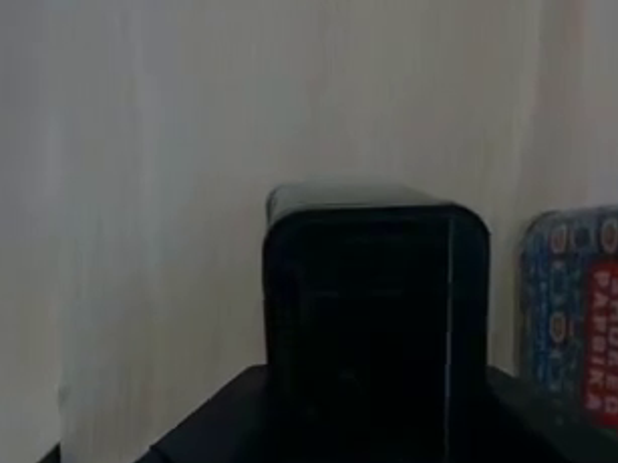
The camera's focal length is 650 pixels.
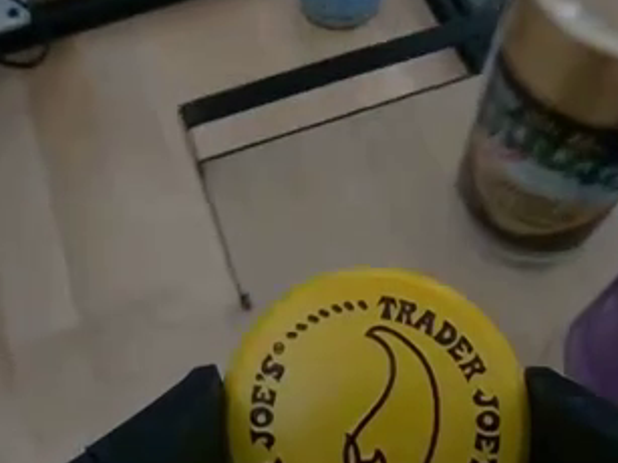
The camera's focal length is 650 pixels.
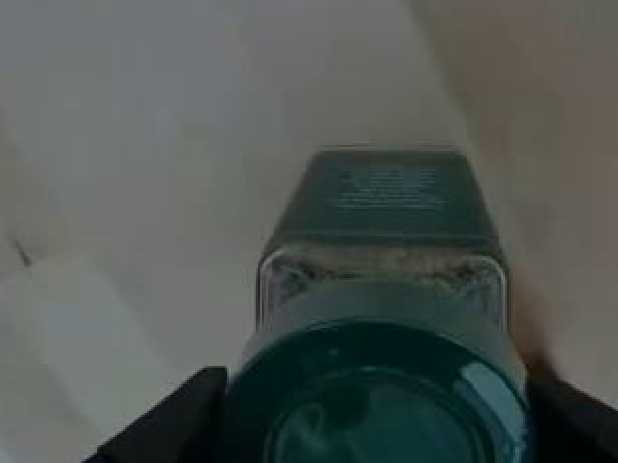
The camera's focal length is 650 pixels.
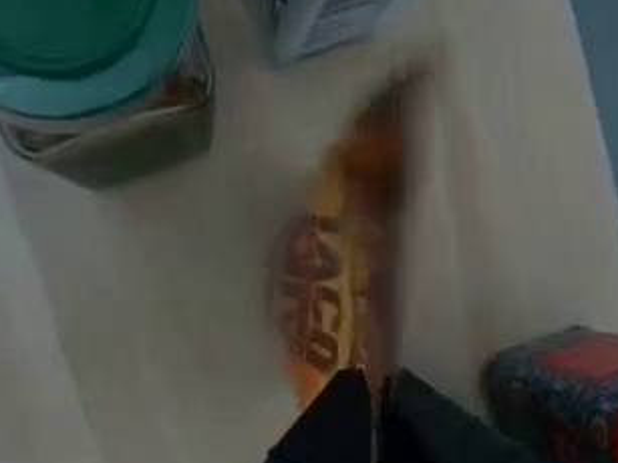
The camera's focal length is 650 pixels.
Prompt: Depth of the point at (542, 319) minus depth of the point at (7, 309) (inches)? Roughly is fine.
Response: -5 in

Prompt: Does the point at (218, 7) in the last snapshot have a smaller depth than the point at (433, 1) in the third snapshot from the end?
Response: yes

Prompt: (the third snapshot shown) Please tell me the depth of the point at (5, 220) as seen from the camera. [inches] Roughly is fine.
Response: 9 in

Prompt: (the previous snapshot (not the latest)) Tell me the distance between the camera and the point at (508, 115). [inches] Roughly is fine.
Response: 7 in

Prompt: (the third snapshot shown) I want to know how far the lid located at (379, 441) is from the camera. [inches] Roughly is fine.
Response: 3 in

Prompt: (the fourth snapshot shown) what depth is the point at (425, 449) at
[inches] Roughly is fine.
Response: 3 in

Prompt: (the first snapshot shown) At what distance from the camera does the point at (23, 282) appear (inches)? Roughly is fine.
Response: 12 in

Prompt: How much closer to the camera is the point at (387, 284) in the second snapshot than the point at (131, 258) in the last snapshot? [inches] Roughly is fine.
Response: 4 in

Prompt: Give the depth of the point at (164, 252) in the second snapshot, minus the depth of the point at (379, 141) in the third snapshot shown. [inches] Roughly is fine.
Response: 9 in

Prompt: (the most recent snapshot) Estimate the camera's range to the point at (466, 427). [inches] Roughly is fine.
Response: 3 in

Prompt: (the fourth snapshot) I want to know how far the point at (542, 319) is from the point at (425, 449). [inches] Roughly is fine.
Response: 6 in

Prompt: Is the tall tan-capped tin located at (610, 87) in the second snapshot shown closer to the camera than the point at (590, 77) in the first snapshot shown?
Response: yes

